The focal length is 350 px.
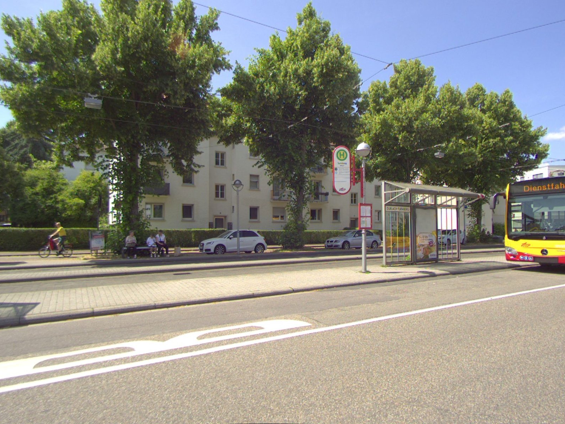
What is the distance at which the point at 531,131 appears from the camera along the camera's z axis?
29.5 metres

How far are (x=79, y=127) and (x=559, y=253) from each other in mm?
21032

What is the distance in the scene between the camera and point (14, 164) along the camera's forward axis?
36.6 metres

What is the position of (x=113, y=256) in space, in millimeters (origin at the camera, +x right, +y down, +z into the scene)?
(-7615, 1933, 15341)

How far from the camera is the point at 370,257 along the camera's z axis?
15.1 meters

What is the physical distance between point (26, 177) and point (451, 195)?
41349 mm

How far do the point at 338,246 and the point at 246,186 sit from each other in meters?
13.2

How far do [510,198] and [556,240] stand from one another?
2.02 m

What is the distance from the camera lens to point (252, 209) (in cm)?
3407

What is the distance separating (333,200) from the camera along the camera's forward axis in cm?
3859

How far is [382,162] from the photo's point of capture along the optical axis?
25951mm

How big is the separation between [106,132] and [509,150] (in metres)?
33.2

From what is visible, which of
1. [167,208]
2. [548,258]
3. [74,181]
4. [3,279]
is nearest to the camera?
[3,279]

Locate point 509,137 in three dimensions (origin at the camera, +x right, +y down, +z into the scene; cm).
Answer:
(1930, -604, 3043)

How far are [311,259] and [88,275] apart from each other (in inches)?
312

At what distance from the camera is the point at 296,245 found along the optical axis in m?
21.8

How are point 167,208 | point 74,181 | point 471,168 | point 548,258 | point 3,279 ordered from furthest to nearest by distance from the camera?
point 74,181
point 471,168
point 167,208
point 548,258
point 3,279

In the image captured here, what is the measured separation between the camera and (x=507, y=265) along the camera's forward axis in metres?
12.6

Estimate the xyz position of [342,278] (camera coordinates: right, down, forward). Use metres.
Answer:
(1.54, 1.63, 8.96)

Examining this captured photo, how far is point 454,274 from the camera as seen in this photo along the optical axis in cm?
1041

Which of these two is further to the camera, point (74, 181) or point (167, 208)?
point (74, 181)

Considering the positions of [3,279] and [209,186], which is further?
[209,186]
